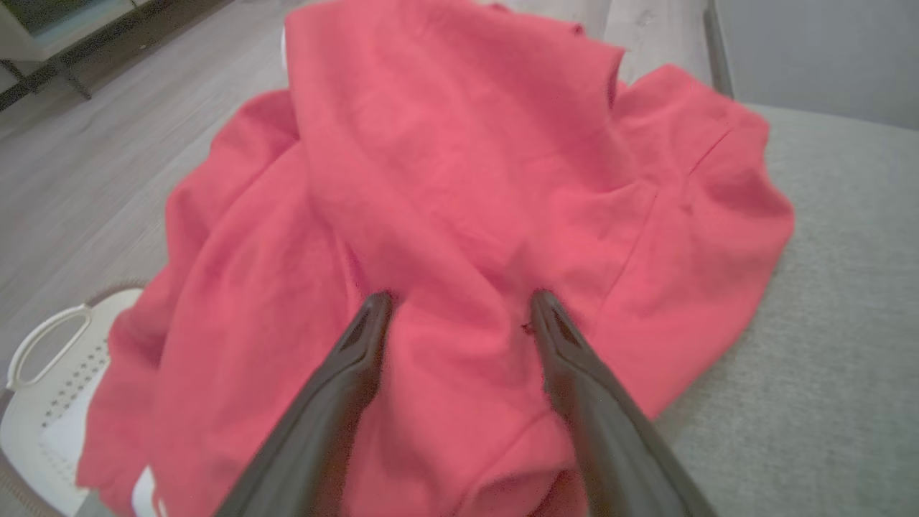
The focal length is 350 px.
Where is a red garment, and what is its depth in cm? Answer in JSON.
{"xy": [460, 179], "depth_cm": 11.4}
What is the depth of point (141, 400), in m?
0.126
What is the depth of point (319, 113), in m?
0.118
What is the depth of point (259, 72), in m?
1.084
